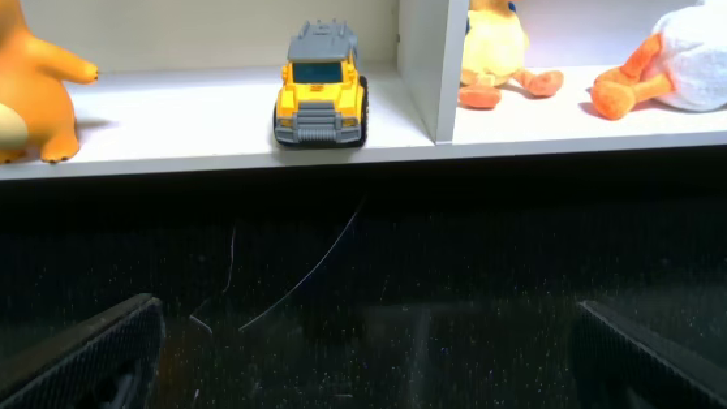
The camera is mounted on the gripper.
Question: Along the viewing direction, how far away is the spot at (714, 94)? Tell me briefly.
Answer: Estimated at 0.316 meters.

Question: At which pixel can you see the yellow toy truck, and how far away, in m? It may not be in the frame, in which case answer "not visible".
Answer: (319, 86), 0.280 meters

